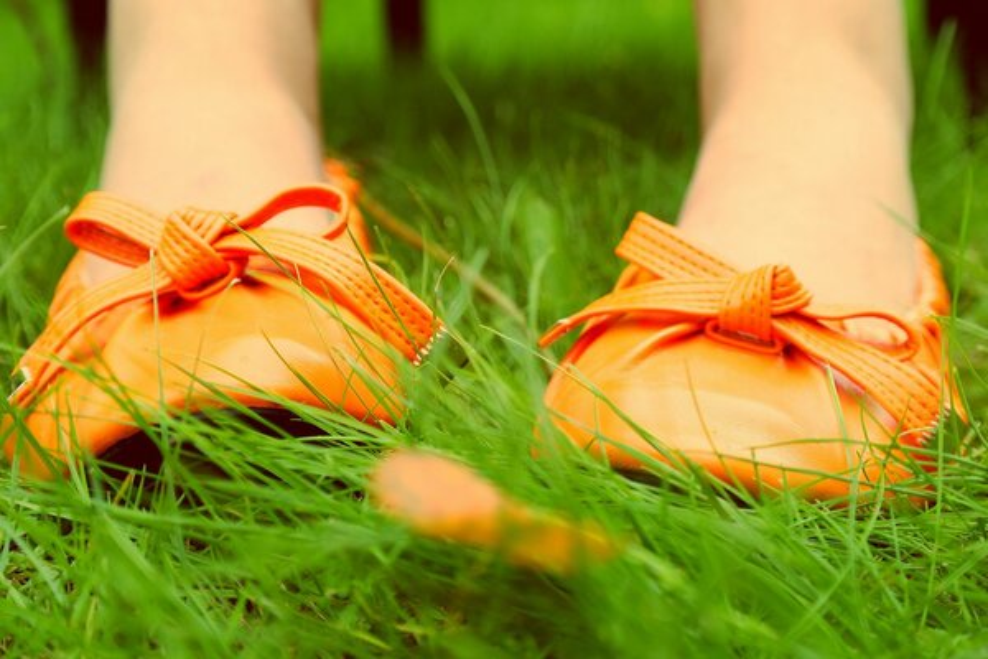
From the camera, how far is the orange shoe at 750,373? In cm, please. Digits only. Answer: 37.6
